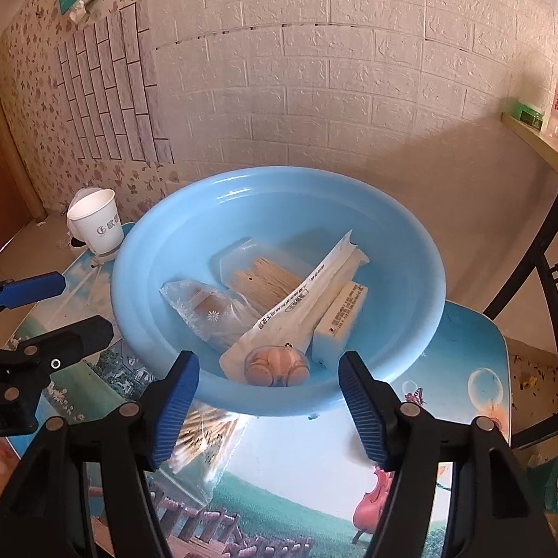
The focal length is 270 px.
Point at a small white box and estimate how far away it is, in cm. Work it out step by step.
Location: (342, 318)
Opposite edges: (322, 317), (352, 330)
Span in the image = √((352 − 322)² + (330 − 317)²) = 33 px
Actual span ≈ 2.5 cm
Distance = focal length × actual span / span in the image = 270 × 2.5 / 33 = 20.5 cm
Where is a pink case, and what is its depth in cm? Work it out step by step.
Location: (277, 366)
Opposite edges: (244, 366), (308, 366)
Span in the image = 308 − 244 = 64 px
Actual span ≈ 3.9 cm
Distance = focal length × actual span / span in the image = 270 × 3.9 / 64 = 16.5 cm
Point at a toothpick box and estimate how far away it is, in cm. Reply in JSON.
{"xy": [264, 280], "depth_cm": 28.3}
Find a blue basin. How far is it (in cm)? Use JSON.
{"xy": [425, 262], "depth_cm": 18.3}
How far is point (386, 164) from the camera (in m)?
0.553
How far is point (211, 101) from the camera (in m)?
0.604
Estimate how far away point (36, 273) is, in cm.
115.0
